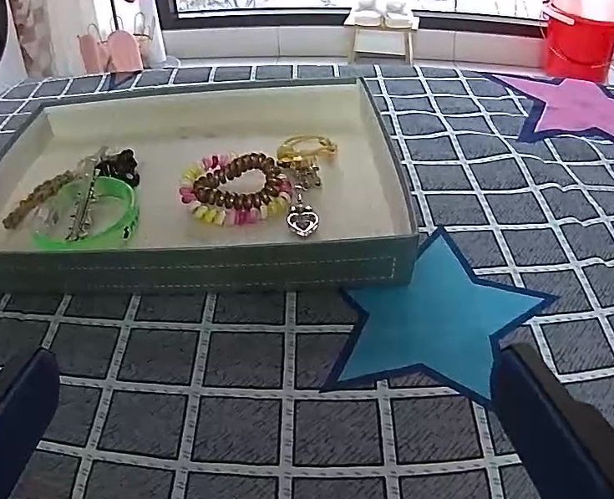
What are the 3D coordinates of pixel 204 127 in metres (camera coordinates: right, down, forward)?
(-0.085, -0.101, 0.414)

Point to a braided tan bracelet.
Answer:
(37,201)

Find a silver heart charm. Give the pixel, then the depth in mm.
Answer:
(304, 222), 312 mm

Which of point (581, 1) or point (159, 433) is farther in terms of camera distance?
point (581, 1)

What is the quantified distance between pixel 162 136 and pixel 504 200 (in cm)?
27.2

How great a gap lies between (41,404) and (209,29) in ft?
7.129

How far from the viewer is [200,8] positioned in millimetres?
2024

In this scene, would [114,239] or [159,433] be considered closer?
[159,433]

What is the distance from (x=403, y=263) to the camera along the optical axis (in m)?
0.267

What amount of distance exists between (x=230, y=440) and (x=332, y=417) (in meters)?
0.046

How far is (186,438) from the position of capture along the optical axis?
21.0cm

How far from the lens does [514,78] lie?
49.0cm

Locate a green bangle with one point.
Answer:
(91, 220)

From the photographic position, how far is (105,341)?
0.250 m

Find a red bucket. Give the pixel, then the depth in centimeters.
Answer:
(584, 26), 153.5 centimeters

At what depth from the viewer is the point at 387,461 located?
0.201m

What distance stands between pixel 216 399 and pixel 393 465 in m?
0.084

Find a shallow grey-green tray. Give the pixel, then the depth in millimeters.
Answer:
(170, 270), 262 millimeters

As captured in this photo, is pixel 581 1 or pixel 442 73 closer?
pixel 442 73

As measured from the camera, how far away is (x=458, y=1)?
6.182ft

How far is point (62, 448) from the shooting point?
20.1 centimetres

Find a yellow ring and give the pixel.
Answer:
[308,147]

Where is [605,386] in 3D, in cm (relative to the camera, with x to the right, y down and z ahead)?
(14.8, 7.1, 21.8)
